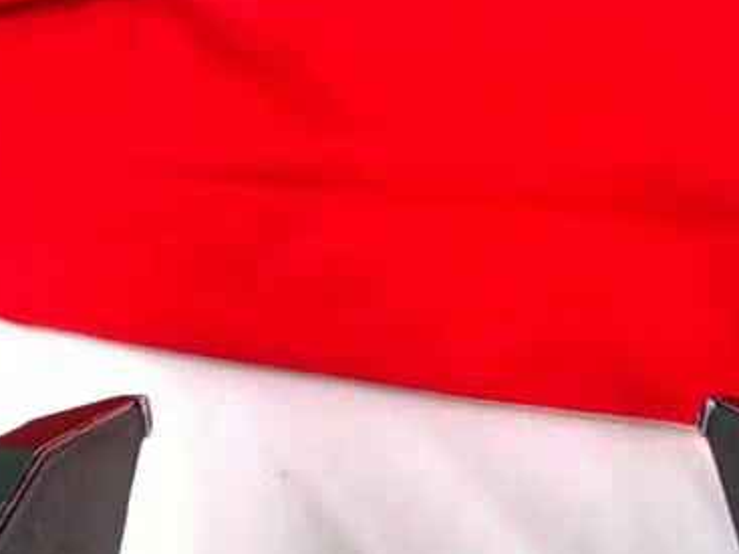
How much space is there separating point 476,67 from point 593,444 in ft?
0.272

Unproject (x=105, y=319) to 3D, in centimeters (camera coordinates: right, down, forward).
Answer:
(-6.7, 1.1, 20.0)

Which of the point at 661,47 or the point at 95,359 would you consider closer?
the point at 661,47

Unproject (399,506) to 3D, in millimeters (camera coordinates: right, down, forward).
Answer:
(6, 47, 158)

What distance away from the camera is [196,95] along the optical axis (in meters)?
0.201

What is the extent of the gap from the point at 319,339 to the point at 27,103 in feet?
0.390

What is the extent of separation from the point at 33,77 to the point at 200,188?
0.071 meters

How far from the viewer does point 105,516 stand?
8.6cm

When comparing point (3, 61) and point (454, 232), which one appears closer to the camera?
point (454, 232)

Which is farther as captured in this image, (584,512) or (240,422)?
(240,422)

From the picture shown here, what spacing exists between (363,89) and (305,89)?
0.015 m

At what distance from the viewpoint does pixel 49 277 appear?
8.13 inches

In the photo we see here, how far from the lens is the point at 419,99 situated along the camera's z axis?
172 millimetres

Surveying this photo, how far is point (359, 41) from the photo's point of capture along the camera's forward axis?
0.183 m

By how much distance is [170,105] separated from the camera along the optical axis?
20.4cm

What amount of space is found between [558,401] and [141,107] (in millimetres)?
132

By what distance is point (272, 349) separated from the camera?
0.177 m

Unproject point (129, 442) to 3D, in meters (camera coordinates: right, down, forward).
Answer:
(-0.029, 0.020, 0.095)

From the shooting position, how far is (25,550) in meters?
0.066

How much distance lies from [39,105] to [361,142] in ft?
0.341

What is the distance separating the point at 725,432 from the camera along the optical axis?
3.77 inches
